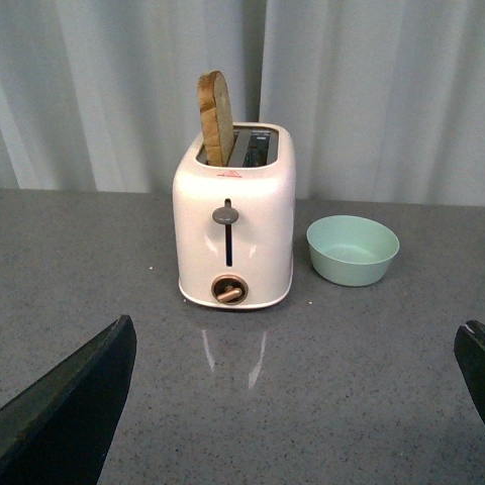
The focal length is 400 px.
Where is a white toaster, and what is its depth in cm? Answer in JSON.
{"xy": [232, 209], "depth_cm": 37.5}
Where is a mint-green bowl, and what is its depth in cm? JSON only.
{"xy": [354, 250], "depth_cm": 57.8}
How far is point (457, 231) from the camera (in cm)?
65.0
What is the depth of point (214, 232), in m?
0.40
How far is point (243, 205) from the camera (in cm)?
38.7
